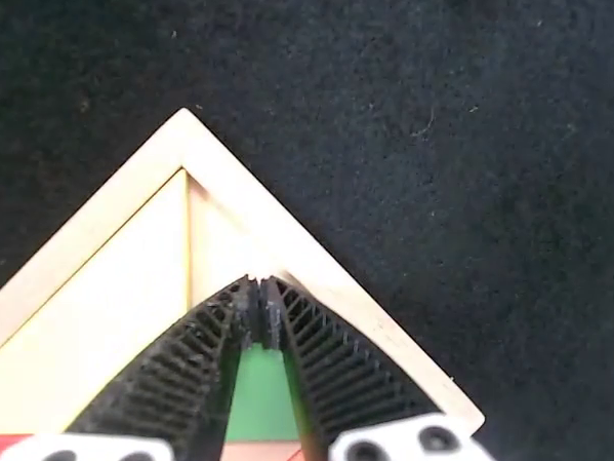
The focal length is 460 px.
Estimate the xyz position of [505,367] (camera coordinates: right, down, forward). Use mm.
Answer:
(61, 42, 144)

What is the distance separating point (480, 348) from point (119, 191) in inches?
4.40

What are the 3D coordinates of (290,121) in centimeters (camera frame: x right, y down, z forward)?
(-0.4, -2.9, 12.2)

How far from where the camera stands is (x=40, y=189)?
11.7 cm

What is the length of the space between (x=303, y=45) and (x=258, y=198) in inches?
1.60

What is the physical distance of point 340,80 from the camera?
122mm

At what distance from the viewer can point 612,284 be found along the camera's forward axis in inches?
5.65

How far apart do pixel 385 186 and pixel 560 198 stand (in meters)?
0.051

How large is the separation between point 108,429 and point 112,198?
57 millimetres

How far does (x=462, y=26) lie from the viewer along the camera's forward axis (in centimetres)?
12.3

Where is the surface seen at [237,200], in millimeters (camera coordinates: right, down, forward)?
(-18, -8, 120)

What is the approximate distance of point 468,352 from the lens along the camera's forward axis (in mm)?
142

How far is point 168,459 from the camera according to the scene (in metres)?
0.072

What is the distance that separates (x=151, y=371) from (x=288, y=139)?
6.6 centimetres

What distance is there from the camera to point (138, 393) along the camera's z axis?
0.087 metres

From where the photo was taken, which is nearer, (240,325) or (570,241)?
(240,325)

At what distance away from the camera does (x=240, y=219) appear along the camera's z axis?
4.77 inches

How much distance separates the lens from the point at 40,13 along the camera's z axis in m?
0.110

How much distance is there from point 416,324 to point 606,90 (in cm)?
8.4
